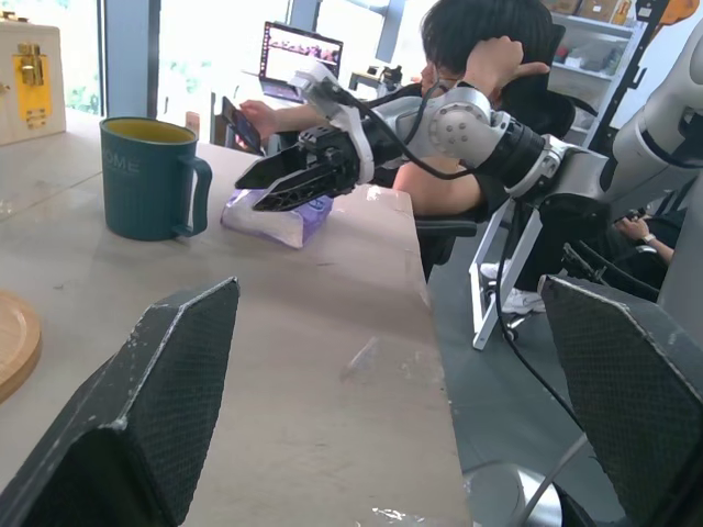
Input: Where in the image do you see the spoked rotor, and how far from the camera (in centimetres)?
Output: I can't spot any spoked rotor.
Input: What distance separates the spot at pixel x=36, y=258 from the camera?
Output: 32.3 cm
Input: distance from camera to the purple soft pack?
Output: 41.4 cm
